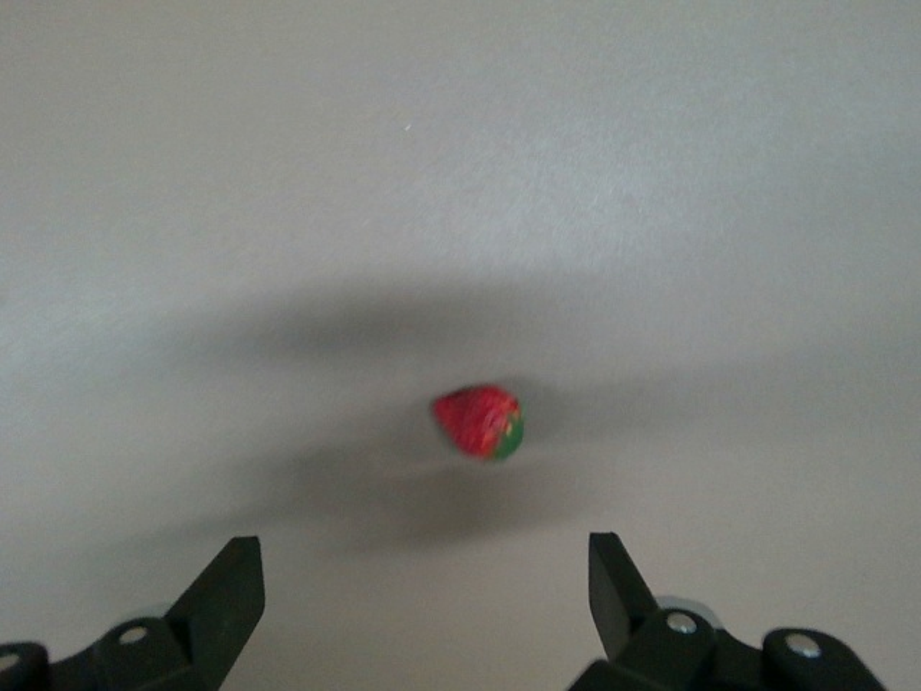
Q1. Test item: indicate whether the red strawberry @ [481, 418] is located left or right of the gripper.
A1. Right

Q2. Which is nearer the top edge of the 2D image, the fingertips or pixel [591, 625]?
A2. The fingertips

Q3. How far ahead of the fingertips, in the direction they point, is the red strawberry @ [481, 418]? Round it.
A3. ~8 cm

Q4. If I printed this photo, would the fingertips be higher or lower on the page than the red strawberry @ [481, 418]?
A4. Lower

